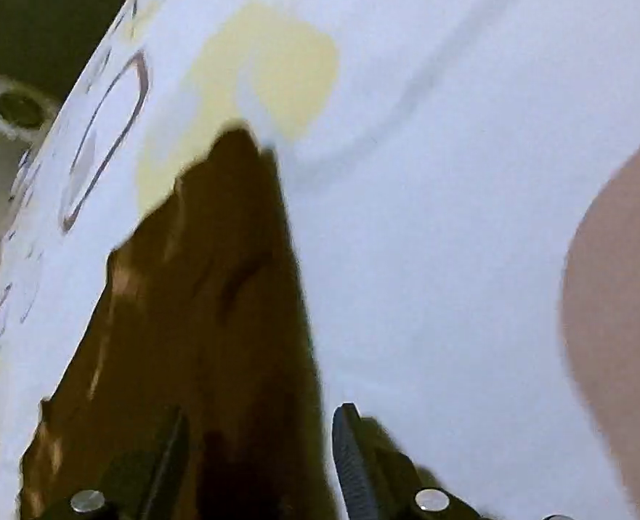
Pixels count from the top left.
Query: Quick check: how far is the garment at pixel [187, 344] from the point at [59, 132]?
Result: around 1171mm
Query: Quick check: how far is the point at [27, 404] from the point at [240, 251]?
Result: around 449mm
Query: Quick check: how far is the point at [589, 64] from the point at [348, 142]?
Result: around 96mm
Query: Quick check: how far is the point at [604, 59] from the point at [258, 72]?
Result: around 196mm
Query: Tell me how far into the scene the garment at pixel [187, 344] sits, measured from the camera.
Result: around 180mm
Query: How far from the camera would you say the point at [348, 142] is?
Result: around 172mm
